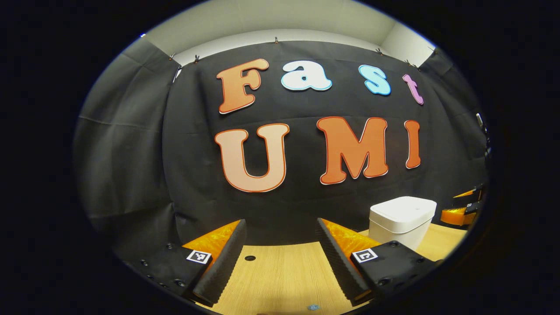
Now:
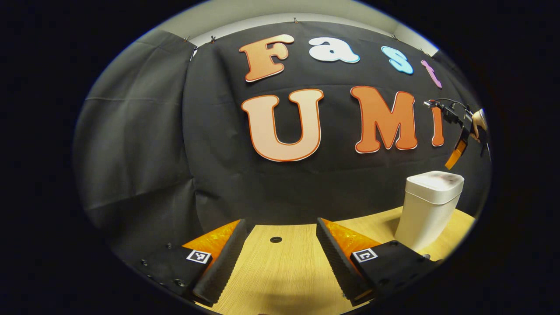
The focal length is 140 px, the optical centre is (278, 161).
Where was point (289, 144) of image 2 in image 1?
[257, 177]
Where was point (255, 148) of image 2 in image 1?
[227, 179]
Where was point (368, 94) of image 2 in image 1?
[334, 126]
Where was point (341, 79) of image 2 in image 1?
[309, 110]
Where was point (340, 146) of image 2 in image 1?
[306, 178]
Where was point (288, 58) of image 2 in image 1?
[259, 88]
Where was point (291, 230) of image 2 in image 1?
[265, 250]
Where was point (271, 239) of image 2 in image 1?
[246, 258]
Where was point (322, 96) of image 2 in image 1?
[288, 131]
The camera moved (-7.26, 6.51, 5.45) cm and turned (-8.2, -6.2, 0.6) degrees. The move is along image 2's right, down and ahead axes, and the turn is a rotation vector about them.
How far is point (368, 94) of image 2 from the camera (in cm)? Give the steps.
In image 1: (334, 126)
Lens distortion: too large to triangulate
Depth by eye ≈ 44.9 cm
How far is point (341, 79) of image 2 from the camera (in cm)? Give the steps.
In image 1: (309, 110)
Lens distortion: too large to triangulate
Depth by eye ≈ 45.6 cm
